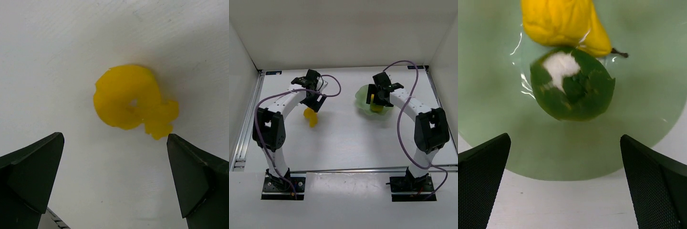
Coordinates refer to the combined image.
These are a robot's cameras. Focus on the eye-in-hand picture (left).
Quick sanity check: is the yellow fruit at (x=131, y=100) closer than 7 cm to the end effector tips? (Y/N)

Y

